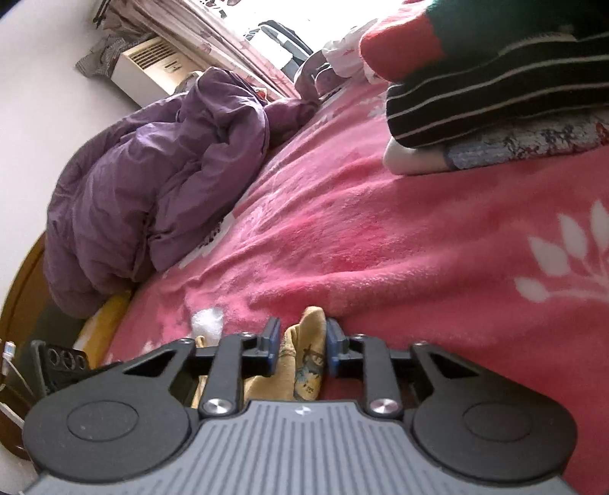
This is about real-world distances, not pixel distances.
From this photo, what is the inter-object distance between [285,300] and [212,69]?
0.638 m

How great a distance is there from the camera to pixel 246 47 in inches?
62.63

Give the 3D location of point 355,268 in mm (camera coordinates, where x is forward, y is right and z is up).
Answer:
(162, 32, -6)

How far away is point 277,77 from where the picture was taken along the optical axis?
1.727 m

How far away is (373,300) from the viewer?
13.8 centimetres

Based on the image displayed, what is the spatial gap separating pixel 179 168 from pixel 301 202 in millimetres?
396

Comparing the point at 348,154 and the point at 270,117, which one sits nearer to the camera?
the point at 348,154

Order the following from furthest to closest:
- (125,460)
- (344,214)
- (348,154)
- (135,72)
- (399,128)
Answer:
(135,72), (348,154), (344,214), (399,128), (125,460)

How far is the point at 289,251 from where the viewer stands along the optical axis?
0.779 feet

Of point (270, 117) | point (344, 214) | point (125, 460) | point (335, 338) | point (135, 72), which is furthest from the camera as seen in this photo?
point (135, 72)

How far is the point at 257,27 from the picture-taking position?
2014 millimetres

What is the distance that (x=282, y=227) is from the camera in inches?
10.61

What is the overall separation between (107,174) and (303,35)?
267.7cm

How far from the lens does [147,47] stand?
1.421 metres

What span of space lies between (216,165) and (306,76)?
312 millimetres

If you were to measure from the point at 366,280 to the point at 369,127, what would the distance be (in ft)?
0.736

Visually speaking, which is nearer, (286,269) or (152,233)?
(286,269)

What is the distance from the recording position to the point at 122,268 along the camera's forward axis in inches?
26.50

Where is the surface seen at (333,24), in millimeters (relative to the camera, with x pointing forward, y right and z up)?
(2175, 340, 2392)

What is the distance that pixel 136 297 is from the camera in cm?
77.6

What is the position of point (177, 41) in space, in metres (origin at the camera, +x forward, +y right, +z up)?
(1.528, -0.930, 1.632)

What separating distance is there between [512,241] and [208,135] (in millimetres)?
594
